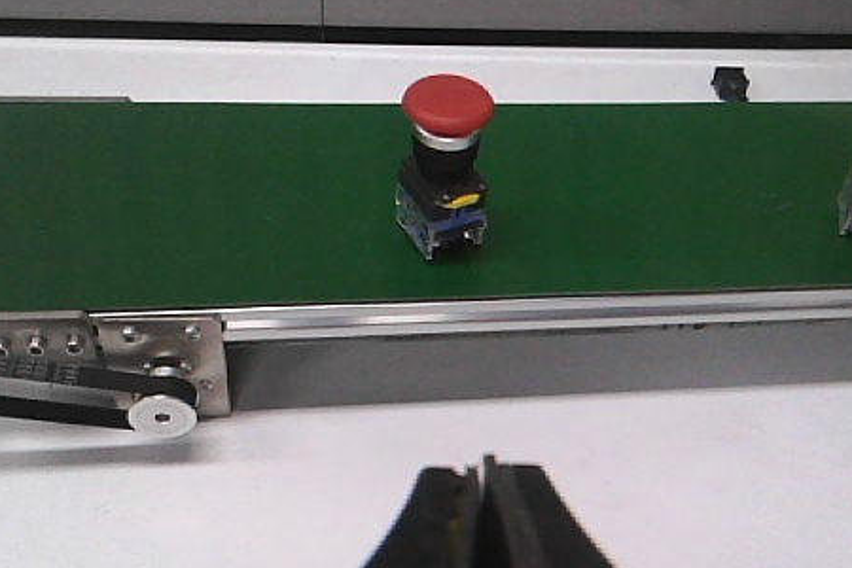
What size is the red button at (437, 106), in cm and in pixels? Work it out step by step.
Physical size ≈ 3.7 cm
Endpoints: (404, 106), (493, 106)
Apparent size = 493 - 404 = 89 px
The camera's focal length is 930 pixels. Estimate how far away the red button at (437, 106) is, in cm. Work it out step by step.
Distance from the camera = focal length * physical size / apparent size = 930 * 3.7 / 89 = 38.7 cm
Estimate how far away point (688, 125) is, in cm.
51.3
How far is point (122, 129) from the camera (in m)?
0.468
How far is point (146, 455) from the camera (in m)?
0.419
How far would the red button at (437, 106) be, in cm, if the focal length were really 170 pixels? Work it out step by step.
Distance from the camera = focal length * physical size / apparent size = 170 * 3.7 / 89 = 7.1 cm
